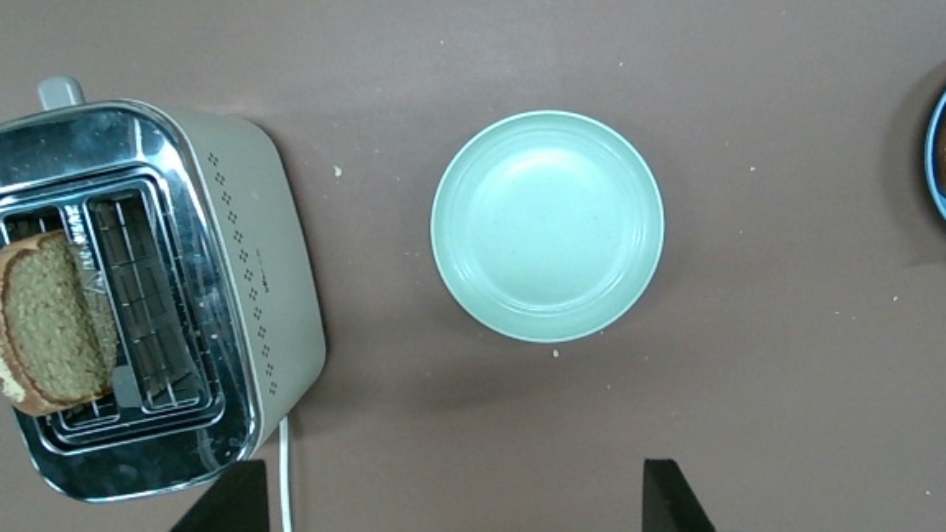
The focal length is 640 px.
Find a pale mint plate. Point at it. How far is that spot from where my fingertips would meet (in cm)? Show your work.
Where the fingertips would meet: pixel (458, 472), depth ≈ 16.4 cm
Pale mint plate: pixel (549, 212), depth ≈ 55.6 cm
Ahead = object depth - fingertip depth = 55.6 - 16.4 = 39.2 cm
Right of the fingertips ≈ 5.5 cm
Down from the fingertips ≈ -7.9 cm
Total distance = √(ahead² + right² + down²) = √(39.2² + 5.5² + (-7.9)²) = 40.4 cm
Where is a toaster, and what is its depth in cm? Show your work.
Location: (173, 204)
Opposite edges: (93, 104), (203, 481)
Span in pixels = √((203 - 93)² + (481 - 104)²) = 393 px
Physical span ≈ 24.0 cm
Depth = focal length · physical span / span in pixels = 640 · 24.0 / 393 = 39.1 cm
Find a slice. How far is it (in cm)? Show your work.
Location: (35, 322)
Opposite edges: (11, 245), (76, 405)
Span in pixels = √((76 - 11)² + (405 - 245)²) = 173 px
Physical span ≈ 10.1 cm
Depth = focal length · physical span / span in pixels = 640 · 10.1 / 173 = 37.4 cm
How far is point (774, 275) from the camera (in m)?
0.570
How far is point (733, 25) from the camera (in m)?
0.546
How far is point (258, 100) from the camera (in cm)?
55.2
